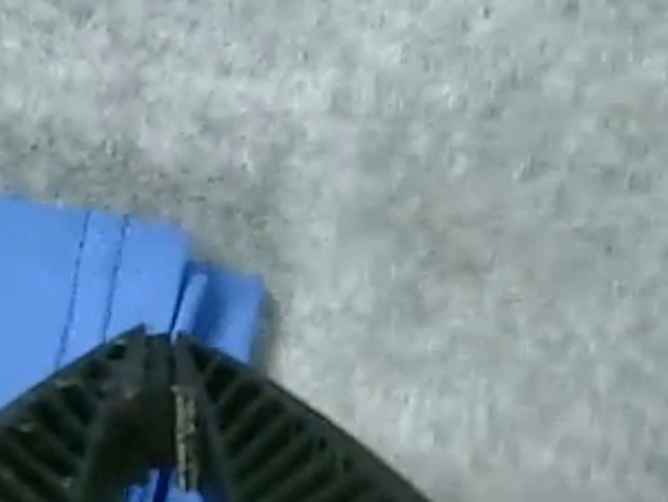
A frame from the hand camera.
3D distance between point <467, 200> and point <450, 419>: 4.1 cm
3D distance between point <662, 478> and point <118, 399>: 12.4 cm
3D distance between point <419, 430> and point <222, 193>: 5.7 cm
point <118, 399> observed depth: 11.5 cm
